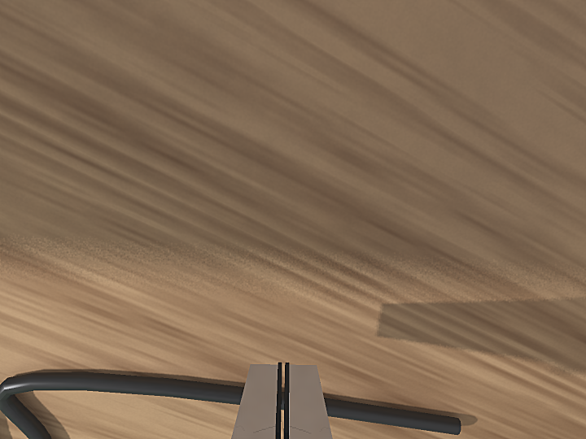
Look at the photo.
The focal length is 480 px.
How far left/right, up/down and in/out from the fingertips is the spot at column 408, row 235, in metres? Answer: Looks like 0.033m to the right, 0.025m up and 0.027m forward.
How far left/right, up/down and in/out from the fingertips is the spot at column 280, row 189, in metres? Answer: Looks like 0.001m to the left, 0.039m up and 0.026m forward.
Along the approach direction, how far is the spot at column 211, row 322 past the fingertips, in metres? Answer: The spot at column 211, row 322 is 0.025m ahead.
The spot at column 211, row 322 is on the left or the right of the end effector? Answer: Looks like left.
